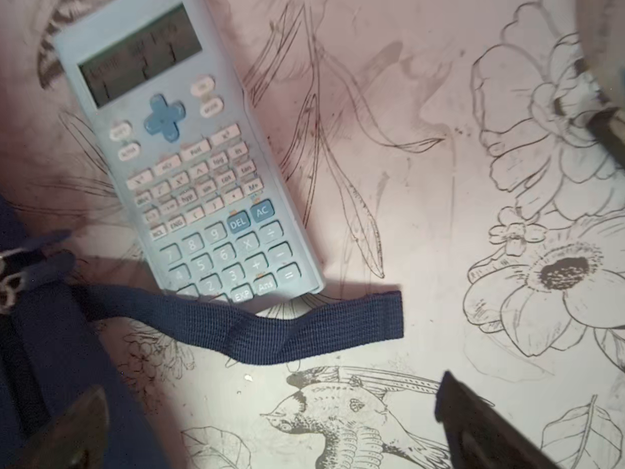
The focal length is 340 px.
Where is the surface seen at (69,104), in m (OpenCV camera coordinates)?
(-0.133, -0.067, 0.168)

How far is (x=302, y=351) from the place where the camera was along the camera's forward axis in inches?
6.92

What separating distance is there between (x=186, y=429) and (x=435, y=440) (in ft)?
0.463

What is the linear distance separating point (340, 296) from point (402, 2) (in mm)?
140

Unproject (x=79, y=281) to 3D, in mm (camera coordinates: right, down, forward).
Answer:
(-136, 26, 185)

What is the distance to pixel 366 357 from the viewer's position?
0.194 meters

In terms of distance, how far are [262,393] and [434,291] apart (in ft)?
0.354

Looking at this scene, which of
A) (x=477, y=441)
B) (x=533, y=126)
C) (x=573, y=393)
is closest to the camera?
(x=477, y=441)

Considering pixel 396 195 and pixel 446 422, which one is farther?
pixel 396 195

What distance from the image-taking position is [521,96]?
6.77 inches

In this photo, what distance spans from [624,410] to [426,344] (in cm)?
10.3

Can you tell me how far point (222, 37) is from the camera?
165 millimetres

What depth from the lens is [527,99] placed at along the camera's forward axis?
17.2 cm

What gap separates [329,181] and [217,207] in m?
0.059

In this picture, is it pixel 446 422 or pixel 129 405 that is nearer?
pixel 446 422

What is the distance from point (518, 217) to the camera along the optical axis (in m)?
0.182

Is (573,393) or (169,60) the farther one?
(573,393)

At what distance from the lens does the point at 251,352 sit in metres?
0.168

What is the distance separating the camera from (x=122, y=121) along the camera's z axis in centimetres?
15.7

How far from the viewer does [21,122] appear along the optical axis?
169 mm

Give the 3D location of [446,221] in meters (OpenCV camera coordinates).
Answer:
(0.067, -0.007, 0.182)

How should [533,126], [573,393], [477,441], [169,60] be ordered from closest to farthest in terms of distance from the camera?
[477,441] < [169,60] < [533,126] < [573,393]

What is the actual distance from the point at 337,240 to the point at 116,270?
0.412 ft
